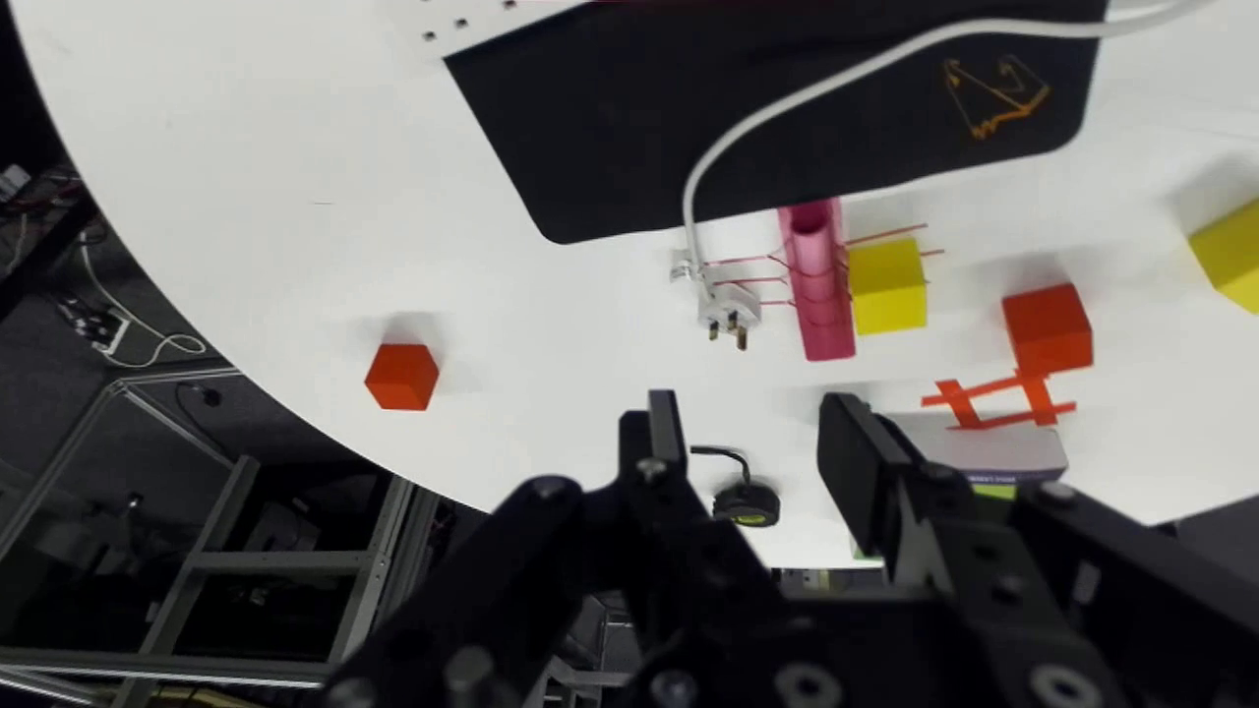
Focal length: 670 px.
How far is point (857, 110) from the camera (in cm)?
42.2
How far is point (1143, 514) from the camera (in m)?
0.798
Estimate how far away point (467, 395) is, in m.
0.747
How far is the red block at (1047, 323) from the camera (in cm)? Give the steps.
Physical span ≈ 6.4 cm
Edge pixels: (1040, 290), (1058, 371)
Apparent span = sqrt((1058 - 1040)^2 + (371 - 290)^2) = 83 px
Depth = focal length * physical span / apparent span = 670 * 6.4 / 83 = 51.7 cm
